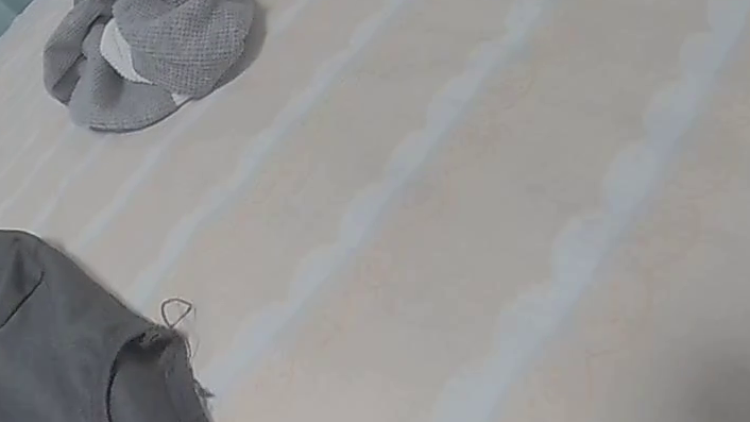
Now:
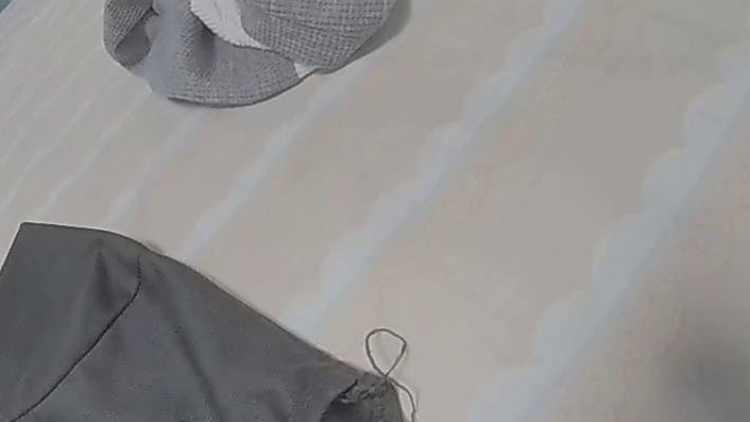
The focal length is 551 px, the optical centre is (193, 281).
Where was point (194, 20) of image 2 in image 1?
[103, 62]
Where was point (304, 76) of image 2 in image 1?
[180, 103]
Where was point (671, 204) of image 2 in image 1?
[405, 172]
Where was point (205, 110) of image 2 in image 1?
[110, 135]
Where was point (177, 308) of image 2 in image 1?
[59, 283]
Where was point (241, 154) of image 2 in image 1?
[128, 168]
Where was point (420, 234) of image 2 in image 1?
[228, 215]
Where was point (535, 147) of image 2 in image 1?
[318, 142]
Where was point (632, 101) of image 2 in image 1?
[395, 98]
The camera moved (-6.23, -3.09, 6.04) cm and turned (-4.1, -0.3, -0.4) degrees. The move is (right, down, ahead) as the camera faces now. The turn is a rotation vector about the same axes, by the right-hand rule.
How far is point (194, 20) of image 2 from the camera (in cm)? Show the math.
Same point in image 1: (103, 62)
Lens distortion: too large to triangulate
Depth ≈ 30.6 cm
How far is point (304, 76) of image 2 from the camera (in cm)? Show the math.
Same point in image 1: (180, 103)
Lens distortion: too large to triangulate
Depth ≈ 26.9 cm
